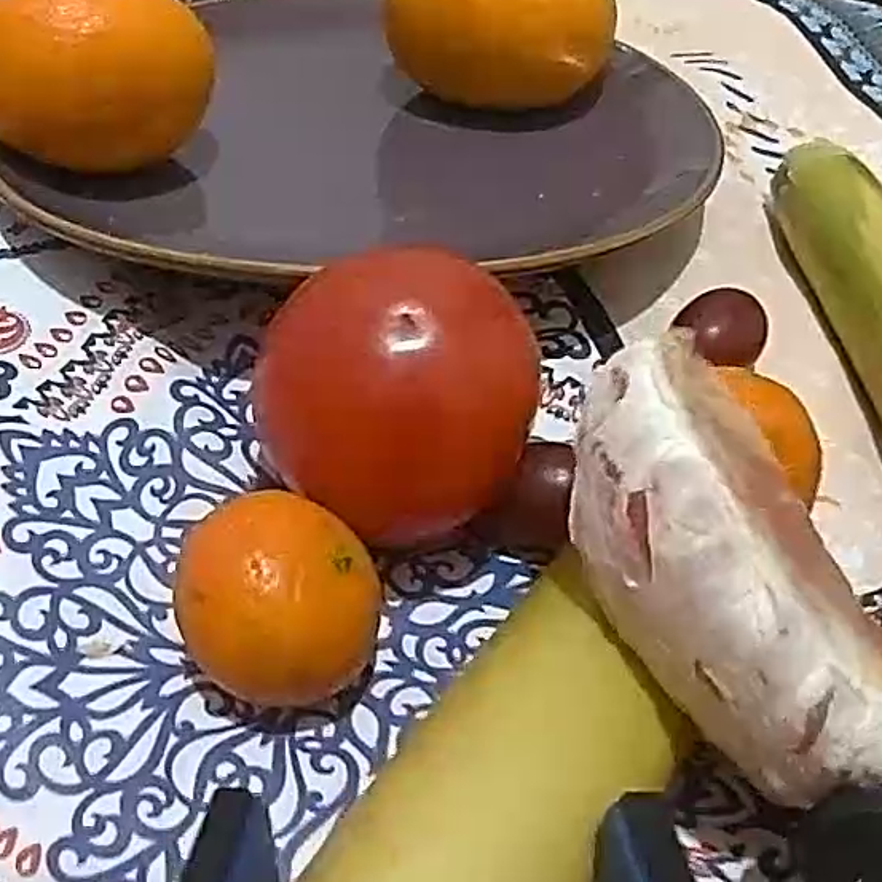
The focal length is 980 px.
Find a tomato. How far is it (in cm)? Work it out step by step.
Location: (401, 366)
Edges: (284, 305), (515, 471)
Span in the image = √((515 − 284)² + (471 − 305)²) = 284 px
Physical span ≈ 4.5 cm
Distance from the camera = focal length × physical span ÷ span in the image = 980 × 4.5 ÷ 284 = 15.5 cm
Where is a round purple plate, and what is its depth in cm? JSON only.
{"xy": [321, 157], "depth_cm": 23.9}
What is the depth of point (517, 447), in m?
0.158
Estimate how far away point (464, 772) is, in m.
0.120
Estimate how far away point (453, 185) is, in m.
0.236
